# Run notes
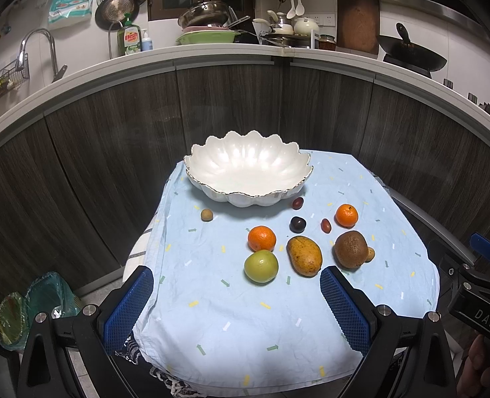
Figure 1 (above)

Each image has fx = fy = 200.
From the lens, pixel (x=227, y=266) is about 30.3cm away.
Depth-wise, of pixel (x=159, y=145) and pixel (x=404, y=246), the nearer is pixel (x=404, y=246).
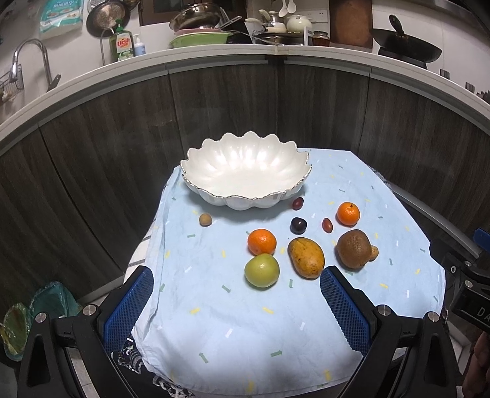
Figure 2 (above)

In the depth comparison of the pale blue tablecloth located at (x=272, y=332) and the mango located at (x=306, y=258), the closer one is the pale blue tablecloth.
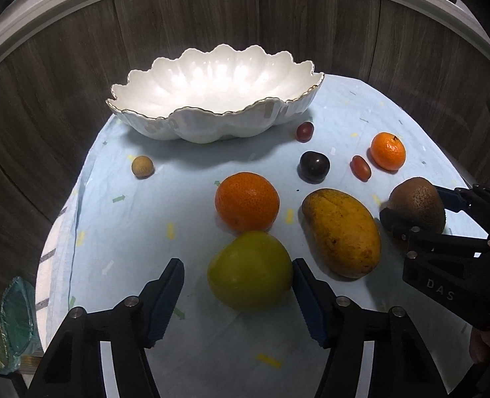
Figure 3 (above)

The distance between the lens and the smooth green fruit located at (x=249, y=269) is 9.2cm.
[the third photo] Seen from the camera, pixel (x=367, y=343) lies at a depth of 9.4cm.
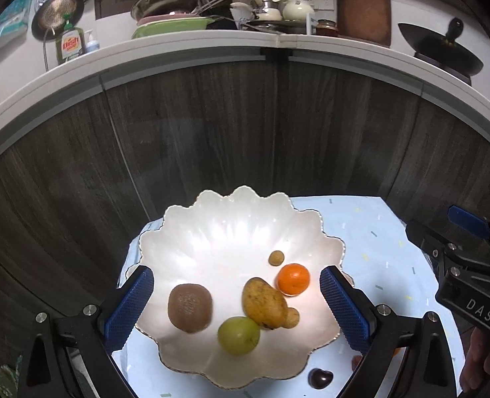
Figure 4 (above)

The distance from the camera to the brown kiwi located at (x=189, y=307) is 19.9cm.
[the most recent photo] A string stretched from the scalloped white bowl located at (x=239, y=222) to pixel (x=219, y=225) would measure 3.4cm.
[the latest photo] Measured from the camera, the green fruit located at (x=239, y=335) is 17.9cm away.
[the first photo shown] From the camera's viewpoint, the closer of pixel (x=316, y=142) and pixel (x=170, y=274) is pixel (x=170, y=274).
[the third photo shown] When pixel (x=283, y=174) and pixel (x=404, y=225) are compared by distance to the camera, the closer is pixel (x=404, y=225).
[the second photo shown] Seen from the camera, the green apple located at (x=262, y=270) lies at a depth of 25.1cm.
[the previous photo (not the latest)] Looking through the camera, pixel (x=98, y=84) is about 31.3cm away.
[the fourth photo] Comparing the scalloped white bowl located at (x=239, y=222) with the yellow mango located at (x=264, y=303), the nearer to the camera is the yellow mango.
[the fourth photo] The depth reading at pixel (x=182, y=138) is 40.9cm.
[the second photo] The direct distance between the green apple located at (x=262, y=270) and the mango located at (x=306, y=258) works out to 7.0cm.
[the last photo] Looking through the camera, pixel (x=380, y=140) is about 37.6cm away.
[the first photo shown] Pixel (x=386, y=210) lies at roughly 39.5cm from the camera.
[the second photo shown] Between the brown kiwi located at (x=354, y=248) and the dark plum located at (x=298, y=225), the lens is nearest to the brown kiwi.
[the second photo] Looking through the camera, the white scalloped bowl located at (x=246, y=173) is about 50.5cm away.
